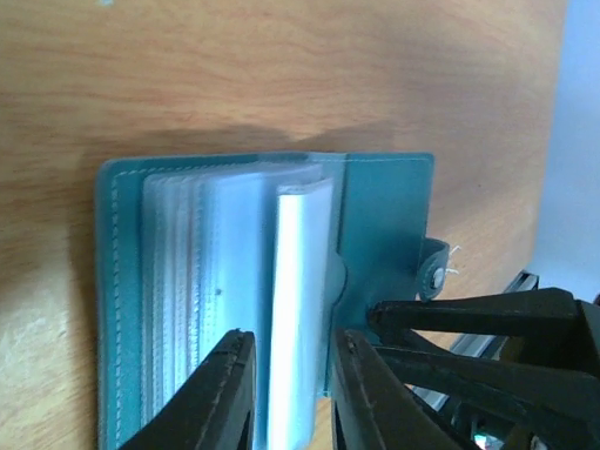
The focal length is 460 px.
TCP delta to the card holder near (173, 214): left 29 mm; up 20 mm; forward 23 mm
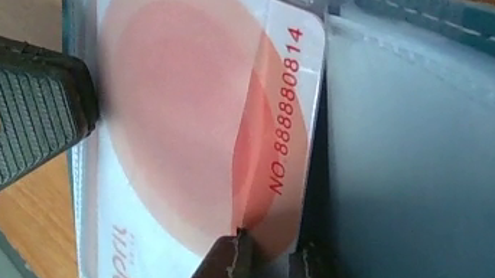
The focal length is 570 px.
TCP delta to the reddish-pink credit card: left 10 mm; up 33 mm; forward 11 mm
